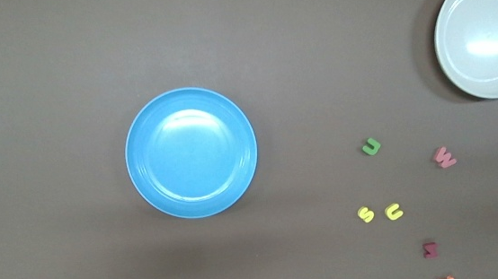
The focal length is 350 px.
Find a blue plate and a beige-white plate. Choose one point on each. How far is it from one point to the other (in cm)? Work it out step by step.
Blue plate: pixel (191, 152), depth ≈ 54.1 cm
Beige-white plate: pixel (471, 35), depth ≈ 53.8 cm
Difference in the image plane ≈ 47.4 cm
Depth difference = 54.1 − 53.8 = 0.3 cm
Distance = √(difference in the image plane² + depth difference²) = √(47.4² + 0.3²) = 47.4 cm
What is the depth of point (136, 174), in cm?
52.9
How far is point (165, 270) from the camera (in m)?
0.570
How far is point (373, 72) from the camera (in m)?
0.544
